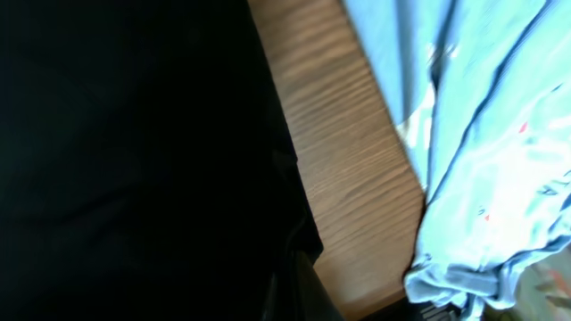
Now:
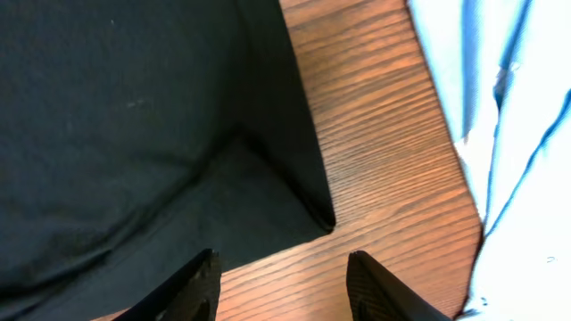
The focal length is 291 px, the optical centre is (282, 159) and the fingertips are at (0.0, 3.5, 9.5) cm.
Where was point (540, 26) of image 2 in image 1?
[472, 3]
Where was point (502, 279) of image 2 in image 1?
[443, 235]
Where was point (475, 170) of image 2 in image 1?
[416, 149]
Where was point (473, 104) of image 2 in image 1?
[412, 89]
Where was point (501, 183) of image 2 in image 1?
[440, 156]
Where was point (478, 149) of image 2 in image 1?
[418, 130]
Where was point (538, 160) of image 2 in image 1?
[472, 134]
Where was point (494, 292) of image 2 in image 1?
[439, 246]
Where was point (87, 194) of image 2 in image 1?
out of view
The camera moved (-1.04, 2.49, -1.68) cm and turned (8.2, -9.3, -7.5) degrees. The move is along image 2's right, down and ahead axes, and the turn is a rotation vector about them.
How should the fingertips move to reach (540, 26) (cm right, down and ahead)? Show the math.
Match in image 1: (472, 3)
Lens distortion: small
With the camera's turn undone = (472, 3) rotated by (-8.2, 9.3, 7.5) degrees = (551, 67)
Shift in y = 67 - 26 = 41 px
Pixels from centre = 67 - 159 = -92 px
Depth = (focal length · move down - pixels from centre · move ahead) / shift = (291 · 2.49 - (-92) · (-1.68)) / 41 = (724.59 - 154.56) / 41 = 570.03 / 41 = 13.9 cm
Right of the camera ≈ 12.5 cm
Down from the camera ≈ -6.4 cm
Offset = (right, down, depth) - fingertips = (12.5, -6.4, 13.9) - (0.0, 3.5, 9.5) = (12.5, -9.9, 4.4) cm
Between the fingers? no
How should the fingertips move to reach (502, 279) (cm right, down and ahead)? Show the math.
Match in image 1: (443, 235)
Lens distortion: small
With the camera's turn undone = (443, 235) rotated by (-8.2, 9.3, 7.5) degrees = (507, 321)
Shift in y = 321 - 279 = 42 px
Pixels from centre = 321 - 159 = 162 px
Depth = (focal length · move down - pixels from centre · move ahead) / shift = (291 · 2.49 - 162 · (-1.68)) / 42 = (724.59 - (-272.16)) / 42 = 996.75 / 42 = 23.7 cm
Right of the camera ≈ 18.2 cm
Down from the camera ≈ 10.0 cm
Offset = (right, down, depth) - fingertips = (18.2, 10.0, 23.7) - (0.0, 3.5, 9.5) = (18.2, 6.5, 14.2) cm
Between the fingers? no
